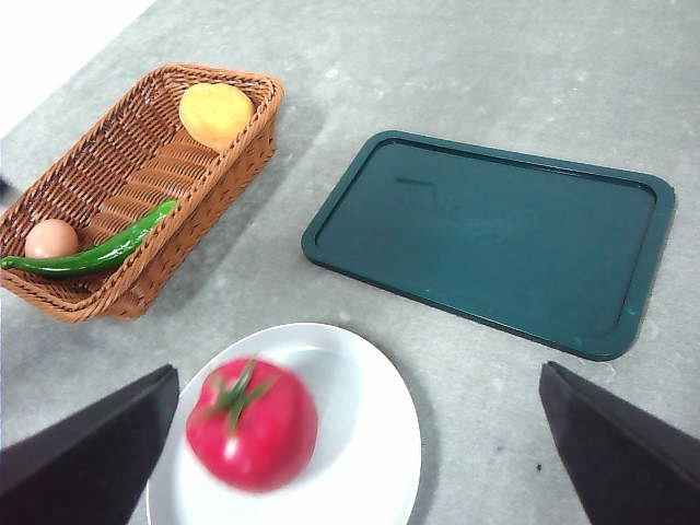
Give me the width of the tomato at (252, 434), please. In metres, please.

about 0.080m

From where this photo was taken, how far away is the orange-yellow fruit at (214, 109) in metres?

about 0.476m

Estimate, in the real 3D scene, the distance from the basket at (137, 161) to the dark green rectangular tray at (538, 248). In metres, please.

about 0.438m

i need the depth for the pepper at (107, 254)
In metres, please.

about 0.441m

ok so the basket at (137, 161) and the dark green rectangular tray at (538, 248), which one is further away from the camera in this shot

the basket

How long is the dark green rectangular tray at (538, 248) please in metres?

about 0.267m

